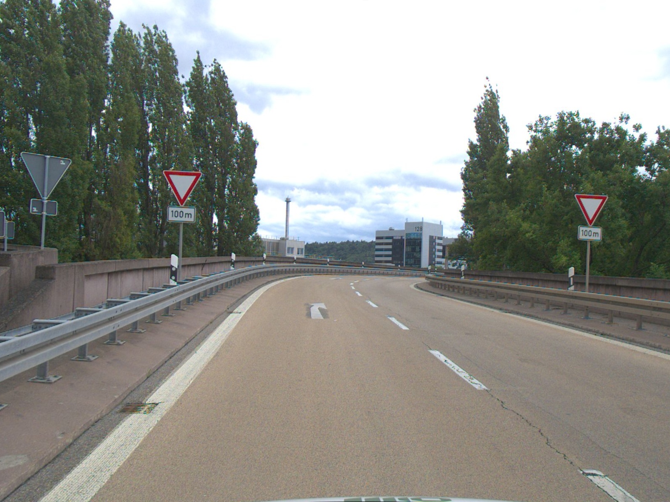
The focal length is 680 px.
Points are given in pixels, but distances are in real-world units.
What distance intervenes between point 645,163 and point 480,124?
2785cm

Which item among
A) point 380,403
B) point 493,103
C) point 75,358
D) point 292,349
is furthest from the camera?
point 493,103

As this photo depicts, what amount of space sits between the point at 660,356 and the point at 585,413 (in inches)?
181

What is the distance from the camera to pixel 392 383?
308 inches

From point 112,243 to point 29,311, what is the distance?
35499 millimetres

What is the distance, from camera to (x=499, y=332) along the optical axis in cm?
1333

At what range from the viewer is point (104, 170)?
4444 cm

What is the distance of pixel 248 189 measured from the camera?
59.4 metres

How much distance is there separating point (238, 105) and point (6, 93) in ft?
94.4

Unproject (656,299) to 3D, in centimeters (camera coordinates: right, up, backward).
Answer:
(612, -89, -1266)

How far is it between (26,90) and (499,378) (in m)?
31.7

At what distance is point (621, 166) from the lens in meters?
29.0

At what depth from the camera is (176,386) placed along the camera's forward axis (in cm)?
759

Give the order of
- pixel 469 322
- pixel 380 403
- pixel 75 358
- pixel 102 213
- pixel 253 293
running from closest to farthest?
pixel 380 403, pixel 75 358, pixel 469 322, pixel 253 293, pixel 102 213

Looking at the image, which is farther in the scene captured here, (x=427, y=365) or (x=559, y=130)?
(x=559, y=130)

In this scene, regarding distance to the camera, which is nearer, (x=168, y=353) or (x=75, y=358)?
(x=75, y=358)

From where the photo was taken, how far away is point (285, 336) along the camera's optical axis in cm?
1192

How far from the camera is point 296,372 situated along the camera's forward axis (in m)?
8.52

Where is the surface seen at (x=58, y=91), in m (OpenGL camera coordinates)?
(-14.03, 7.72, -34.93)

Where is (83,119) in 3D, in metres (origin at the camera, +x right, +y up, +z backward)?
(-13.15, 6.61, -36.01)

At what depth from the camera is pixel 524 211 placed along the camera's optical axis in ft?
103

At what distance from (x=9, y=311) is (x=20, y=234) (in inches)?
1076

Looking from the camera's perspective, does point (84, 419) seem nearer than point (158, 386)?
Yes
